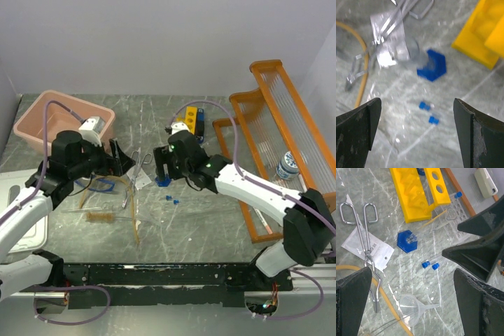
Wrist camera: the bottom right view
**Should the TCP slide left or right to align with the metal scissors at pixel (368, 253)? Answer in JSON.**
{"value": "left"}

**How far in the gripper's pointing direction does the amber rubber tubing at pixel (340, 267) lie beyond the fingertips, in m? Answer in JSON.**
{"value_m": 0.072}

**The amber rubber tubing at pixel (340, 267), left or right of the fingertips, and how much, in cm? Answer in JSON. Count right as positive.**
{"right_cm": -13.9}

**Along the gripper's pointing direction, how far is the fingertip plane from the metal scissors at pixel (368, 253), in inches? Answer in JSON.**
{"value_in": 4.6}

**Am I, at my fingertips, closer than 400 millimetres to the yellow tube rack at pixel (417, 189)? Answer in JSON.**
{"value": true}

